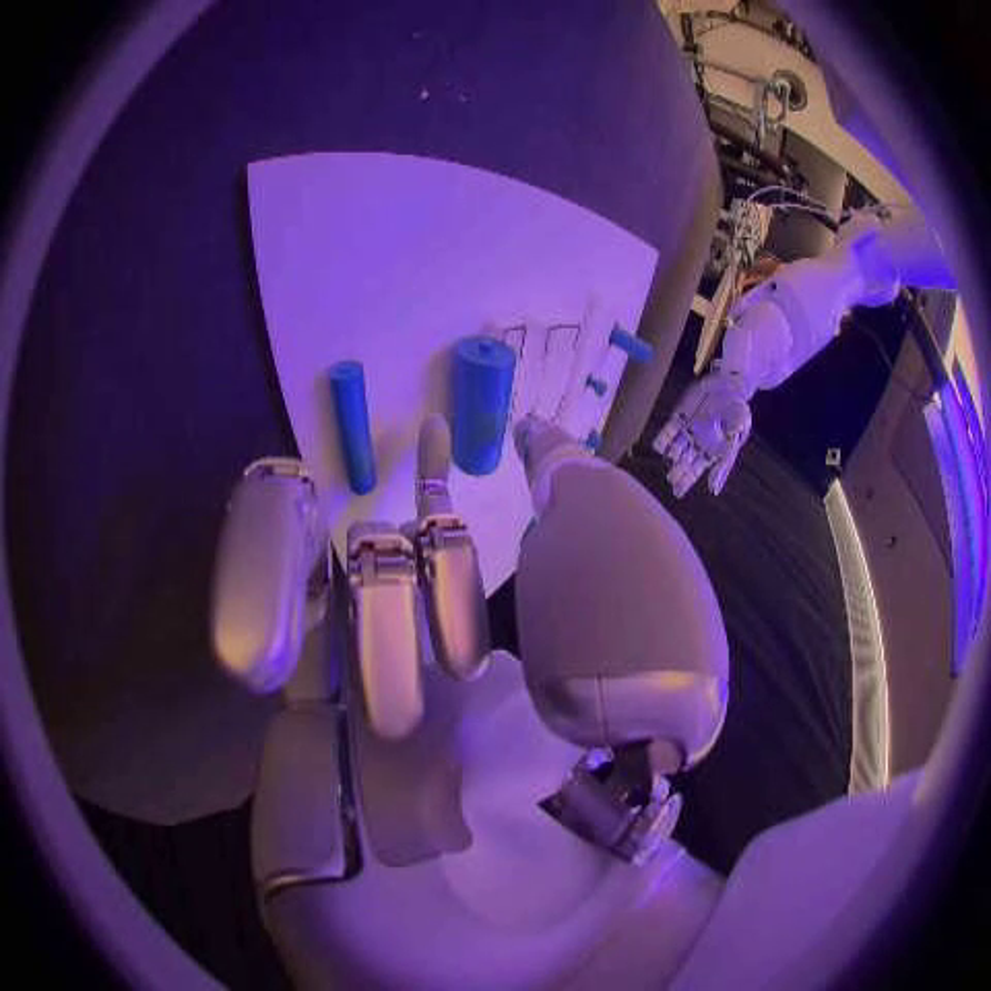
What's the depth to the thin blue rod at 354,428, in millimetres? 103 mm
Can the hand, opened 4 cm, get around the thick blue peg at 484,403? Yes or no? yes
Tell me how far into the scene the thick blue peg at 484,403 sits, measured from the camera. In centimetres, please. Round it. 13 cm
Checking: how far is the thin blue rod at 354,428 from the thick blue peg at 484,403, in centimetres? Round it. 6 cm
